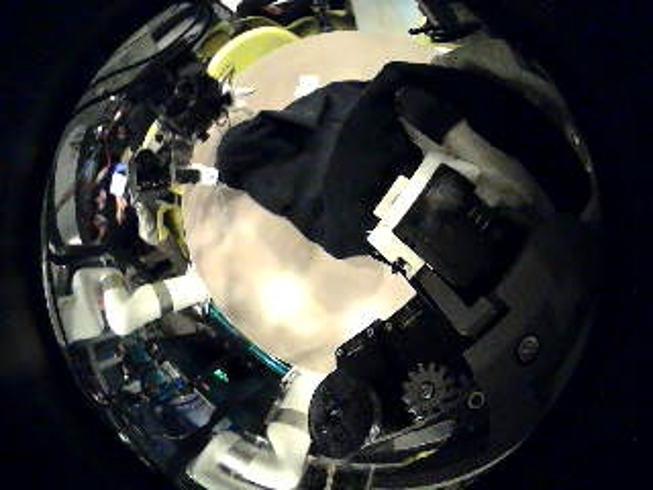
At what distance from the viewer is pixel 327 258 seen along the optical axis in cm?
24.3

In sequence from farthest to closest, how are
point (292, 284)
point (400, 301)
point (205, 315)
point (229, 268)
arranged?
1. point (205, 315)
2. point (229, 268)
3. point (292, 284)
4. point (400, 301)

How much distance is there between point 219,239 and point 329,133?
304 millimetres

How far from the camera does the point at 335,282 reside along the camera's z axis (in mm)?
241

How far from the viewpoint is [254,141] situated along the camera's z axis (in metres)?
0.22

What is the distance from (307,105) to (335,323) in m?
0.39

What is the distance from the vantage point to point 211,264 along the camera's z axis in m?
0.31

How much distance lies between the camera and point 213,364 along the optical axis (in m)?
0.27

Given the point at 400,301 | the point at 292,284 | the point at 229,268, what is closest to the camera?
the point at 400,301

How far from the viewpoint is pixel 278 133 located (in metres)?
0.21

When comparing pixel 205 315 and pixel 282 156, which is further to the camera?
pixel 205 315

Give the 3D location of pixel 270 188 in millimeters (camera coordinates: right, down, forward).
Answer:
(-83, -85, 235)

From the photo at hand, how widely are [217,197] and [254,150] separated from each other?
0.492 ft

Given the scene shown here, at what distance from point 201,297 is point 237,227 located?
0.30 meters

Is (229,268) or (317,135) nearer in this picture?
(317,135)

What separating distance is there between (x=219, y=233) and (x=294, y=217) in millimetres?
196

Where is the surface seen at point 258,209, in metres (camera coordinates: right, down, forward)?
(-0.118, -0.060, 0.271)

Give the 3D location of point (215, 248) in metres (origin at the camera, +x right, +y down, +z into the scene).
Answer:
(-0.241, 0.015, 0.305)

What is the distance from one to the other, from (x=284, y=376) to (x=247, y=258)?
1.207 feet

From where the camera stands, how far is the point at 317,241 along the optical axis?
0.23 metres

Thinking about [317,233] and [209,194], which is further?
[209,194]

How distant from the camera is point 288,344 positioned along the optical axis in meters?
0.27

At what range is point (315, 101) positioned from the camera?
212mm
